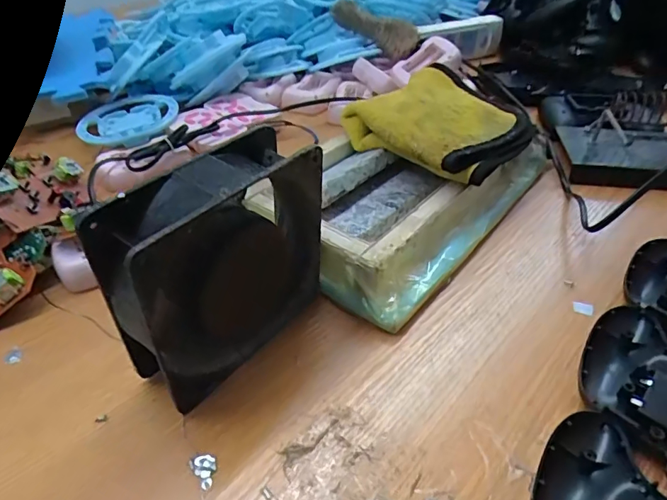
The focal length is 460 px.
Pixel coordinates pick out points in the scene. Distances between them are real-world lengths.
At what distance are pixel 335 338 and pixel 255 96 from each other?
1.180 ft

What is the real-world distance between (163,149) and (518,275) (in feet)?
1.104

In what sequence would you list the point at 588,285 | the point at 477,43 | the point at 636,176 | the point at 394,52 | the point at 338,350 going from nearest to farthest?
1. the point at 338,350
2. the point at 588,285
3. the point at 636,176
4. the point at 394,52
5. the point at 477,43

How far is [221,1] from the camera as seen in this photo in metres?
0.655

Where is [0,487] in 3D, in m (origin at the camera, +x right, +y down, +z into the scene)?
(-0.166, 0.118, 0.231)

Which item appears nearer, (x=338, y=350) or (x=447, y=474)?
(x=447, y=474)

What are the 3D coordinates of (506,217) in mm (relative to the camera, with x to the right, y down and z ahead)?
(146, -27, 392)

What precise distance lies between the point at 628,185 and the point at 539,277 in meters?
0.173

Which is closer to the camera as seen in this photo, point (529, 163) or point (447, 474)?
point (447, 474)

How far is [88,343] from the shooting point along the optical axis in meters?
0.286

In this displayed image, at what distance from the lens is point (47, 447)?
245mm

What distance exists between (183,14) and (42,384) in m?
0.562

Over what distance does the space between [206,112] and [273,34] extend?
196 mm

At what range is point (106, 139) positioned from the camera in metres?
0.466

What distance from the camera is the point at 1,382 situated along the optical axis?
0.275m

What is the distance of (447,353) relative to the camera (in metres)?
0.287

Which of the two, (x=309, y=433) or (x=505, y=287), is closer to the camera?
(x=309, y=433)

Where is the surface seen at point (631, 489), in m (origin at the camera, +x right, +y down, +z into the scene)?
(0.138, 0.110, 0.214)

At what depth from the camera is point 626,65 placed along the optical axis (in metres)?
0.687

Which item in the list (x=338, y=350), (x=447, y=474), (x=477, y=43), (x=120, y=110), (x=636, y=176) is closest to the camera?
(x=447, y=474)

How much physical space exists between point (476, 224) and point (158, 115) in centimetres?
36.1

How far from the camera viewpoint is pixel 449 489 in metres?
0.225

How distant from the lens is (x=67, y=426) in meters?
0.252
